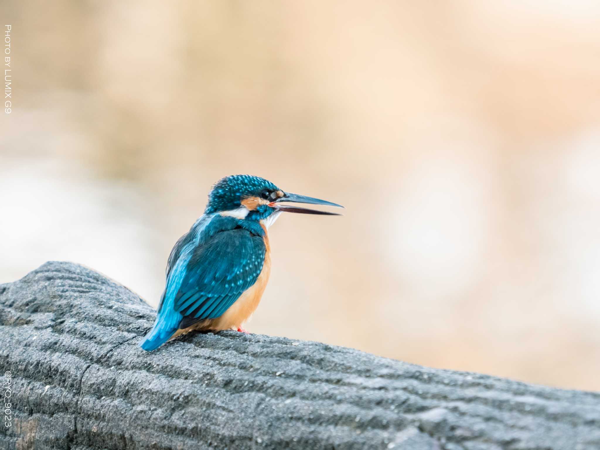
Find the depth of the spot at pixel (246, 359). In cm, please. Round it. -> ~27 centimeters.
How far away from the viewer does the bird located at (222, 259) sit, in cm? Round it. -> ~33 centimeters.
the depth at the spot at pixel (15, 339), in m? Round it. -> ~0.32 meters.
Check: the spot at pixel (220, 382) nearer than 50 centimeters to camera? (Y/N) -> Y.
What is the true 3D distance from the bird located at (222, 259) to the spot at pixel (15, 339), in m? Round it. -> ~0.08 meters.
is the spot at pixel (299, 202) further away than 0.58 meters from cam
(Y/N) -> N.
